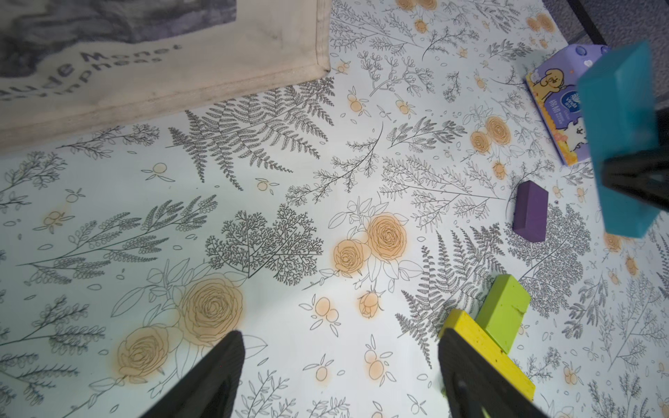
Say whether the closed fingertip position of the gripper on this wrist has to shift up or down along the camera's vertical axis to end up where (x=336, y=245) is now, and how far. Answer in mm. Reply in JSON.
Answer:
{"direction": "up", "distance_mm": 21}

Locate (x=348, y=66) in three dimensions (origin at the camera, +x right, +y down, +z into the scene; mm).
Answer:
(12, -143, 254)

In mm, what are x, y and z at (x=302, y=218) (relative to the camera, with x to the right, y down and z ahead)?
(-29, 8, 195)

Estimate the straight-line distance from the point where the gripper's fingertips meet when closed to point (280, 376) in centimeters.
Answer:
9.7

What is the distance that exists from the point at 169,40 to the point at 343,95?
15.3 cm

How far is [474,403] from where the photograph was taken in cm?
7.5

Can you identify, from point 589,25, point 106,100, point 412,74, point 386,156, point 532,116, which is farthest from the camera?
point 589,25

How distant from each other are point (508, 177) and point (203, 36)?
322mm

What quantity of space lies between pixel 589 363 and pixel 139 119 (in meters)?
0.466

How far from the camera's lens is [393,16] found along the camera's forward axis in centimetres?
29.8

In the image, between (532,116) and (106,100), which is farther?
(532,116)

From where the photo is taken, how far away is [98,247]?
152 mm

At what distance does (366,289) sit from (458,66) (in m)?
0.298

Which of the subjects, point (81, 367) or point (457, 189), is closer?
point (81, 367)

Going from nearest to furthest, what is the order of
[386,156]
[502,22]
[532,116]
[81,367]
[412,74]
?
1. [81,367]
2. [386,156]
3. [412,74]
4. [532,116]
5. [502,22]

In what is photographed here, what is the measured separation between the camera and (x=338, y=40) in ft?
0.853

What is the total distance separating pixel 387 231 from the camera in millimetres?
214

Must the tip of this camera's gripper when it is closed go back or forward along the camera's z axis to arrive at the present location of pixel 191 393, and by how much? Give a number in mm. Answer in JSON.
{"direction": "back", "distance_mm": 31}

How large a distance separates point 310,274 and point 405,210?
4.19 inches

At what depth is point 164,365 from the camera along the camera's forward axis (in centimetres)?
14.6

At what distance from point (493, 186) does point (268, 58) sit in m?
0.265

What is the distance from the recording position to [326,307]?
0.182 m

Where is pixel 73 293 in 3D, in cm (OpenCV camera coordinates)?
(-16.0, 4.9, 14.2)

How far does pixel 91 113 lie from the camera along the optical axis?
0.163 m

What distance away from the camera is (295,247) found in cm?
18.7

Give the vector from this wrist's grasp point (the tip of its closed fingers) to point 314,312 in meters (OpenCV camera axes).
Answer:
(-0.018, 0.024, 0.083)

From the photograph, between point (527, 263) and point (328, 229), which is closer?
point (328, 229)
